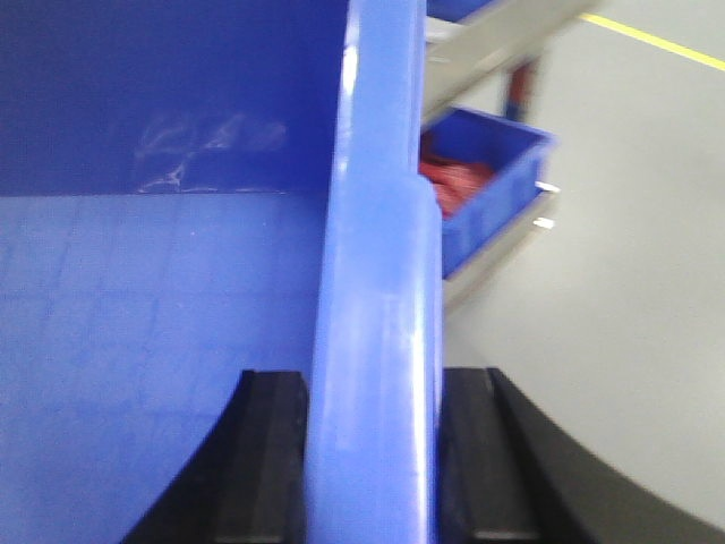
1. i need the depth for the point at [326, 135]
Somewhere near 27.7 cm.
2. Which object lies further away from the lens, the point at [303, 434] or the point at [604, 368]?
The point at [604, 368] is further.
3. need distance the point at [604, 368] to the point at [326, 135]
About 95.5 cm, straight-line.
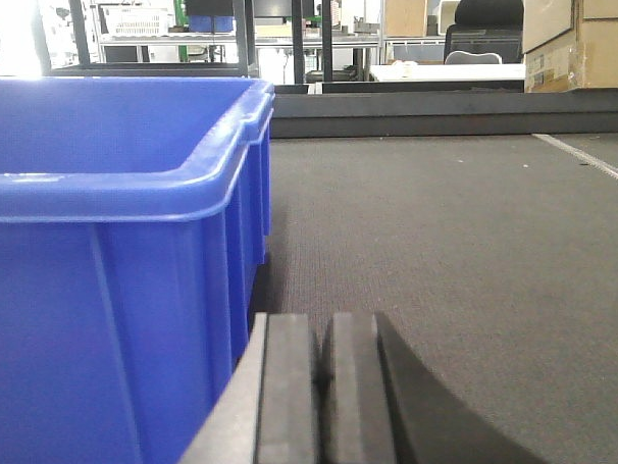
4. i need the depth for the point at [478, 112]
Somewhere near 97.8 cm.
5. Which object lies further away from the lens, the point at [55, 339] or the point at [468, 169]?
The point at [468, 169] is further.
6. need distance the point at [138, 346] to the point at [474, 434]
About 17.8 cm, straight-line.
